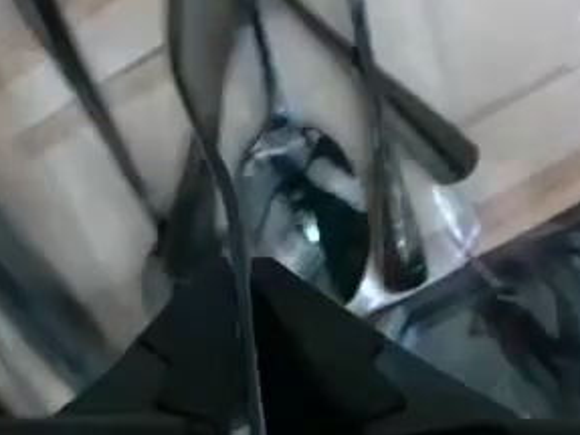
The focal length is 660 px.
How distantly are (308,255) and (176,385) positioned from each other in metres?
0.186

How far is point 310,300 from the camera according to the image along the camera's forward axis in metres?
0.090

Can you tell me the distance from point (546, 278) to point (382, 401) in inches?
9.99

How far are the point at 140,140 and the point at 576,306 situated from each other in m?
0.196

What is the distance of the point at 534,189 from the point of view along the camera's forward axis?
0.283 meters

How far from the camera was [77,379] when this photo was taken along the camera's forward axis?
25.6 cm

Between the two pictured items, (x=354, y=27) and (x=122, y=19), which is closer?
(x=122, y=19)

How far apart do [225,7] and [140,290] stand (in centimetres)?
11.4

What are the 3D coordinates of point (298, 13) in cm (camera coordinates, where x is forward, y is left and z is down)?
(22.5, -0.2, -7.0)

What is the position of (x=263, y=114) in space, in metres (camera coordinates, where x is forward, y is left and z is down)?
(0.235, 0.010, -0.037)

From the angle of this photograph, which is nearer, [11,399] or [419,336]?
[11,399]

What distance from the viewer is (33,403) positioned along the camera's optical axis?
0.259 m

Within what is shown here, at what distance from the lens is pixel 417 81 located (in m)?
0.249

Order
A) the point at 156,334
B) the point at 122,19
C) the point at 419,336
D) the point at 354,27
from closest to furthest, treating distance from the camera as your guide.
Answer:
the point at 156,334
the point at 122,19
the point at 354,27
the point at 419,336

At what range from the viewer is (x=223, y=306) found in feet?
0.284

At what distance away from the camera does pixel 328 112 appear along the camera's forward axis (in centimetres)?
24.1

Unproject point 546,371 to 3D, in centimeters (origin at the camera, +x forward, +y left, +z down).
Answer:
(29.0, -10.2, 6.2)

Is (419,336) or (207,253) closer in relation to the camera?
(207,253)

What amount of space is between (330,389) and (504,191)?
0.229 m

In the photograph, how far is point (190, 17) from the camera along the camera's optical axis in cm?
21.0

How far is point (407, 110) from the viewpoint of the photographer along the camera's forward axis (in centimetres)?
25.1

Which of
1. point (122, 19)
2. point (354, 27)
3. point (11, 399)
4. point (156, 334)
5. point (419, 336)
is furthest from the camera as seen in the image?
point (419, 336)

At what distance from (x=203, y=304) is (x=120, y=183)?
15.9 cm
